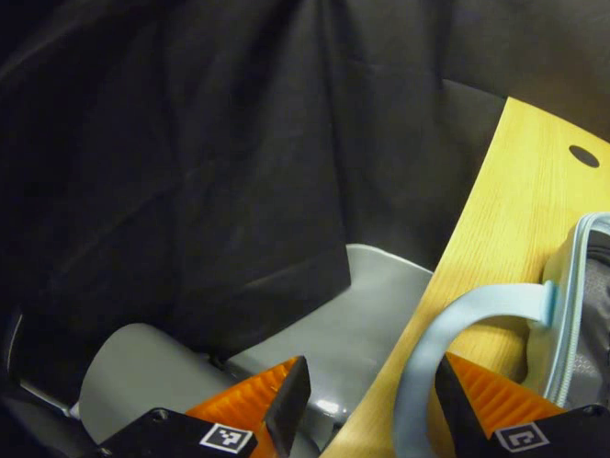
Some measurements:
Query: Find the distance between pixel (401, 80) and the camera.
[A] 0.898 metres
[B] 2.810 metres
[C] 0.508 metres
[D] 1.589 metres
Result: C
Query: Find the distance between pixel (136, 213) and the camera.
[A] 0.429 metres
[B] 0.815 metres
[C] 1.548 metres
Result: A
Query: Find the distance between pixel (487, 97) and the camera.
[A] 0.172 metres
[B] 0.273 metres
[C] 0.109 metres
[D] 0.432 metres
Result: D
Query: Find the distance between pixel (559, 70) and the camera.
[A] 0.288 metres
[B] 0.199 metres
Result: A
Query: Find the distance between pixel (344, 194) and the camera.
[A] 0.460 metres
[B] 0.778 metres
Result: B
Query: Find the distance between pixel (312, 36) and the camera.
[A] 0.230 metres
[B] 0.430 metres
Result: B
